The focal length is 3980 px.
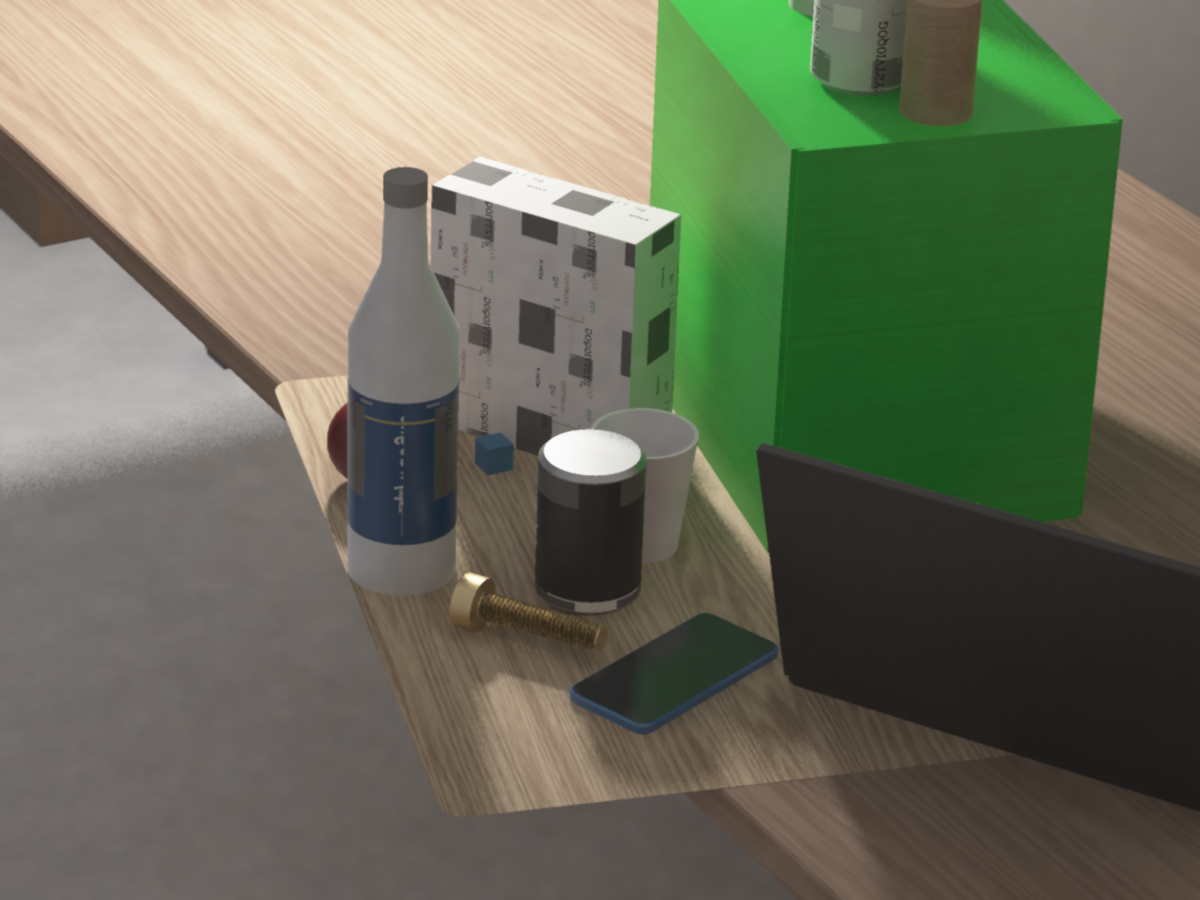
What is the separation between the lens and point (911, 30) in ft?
8.887

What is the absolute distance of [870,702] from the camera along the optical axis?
2644 millimetres

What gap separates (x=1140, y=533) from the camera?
2874 mm

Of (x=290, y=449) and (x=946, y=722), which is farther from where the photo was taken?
(x=290, y=449)

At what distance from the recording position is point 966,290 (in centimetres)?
277.2

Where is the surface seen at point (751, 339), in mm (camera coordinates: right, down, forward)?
(107, -78, 2813)

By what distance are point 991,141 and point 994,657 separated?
1.264ft

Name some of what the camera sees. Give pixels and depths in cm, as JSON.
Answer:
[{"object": "laptop", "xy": [986, 624], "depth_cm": 253.0}, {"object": "box", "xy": [554, 300], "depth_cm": 288.0}]

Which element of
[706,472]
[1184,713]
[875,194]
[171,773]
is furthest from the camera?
[171,773]

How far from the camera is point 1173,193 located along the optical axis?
11.104ft

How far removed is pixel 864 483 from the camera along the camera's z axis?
8.186ft

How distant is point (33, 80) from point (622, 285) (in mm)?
894

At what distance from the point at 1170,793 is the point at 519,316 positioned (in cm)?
63.5

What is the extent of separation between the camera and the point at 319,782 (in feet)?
13.221

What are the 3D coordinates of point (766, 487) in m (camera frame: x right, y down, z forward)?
(0.106, 0.024, 2.545)

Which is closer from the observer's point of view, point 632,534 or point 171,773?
point 632,534

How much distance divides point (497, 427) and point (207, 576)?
1483mm

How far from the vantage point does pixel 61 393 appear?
187.39 inches
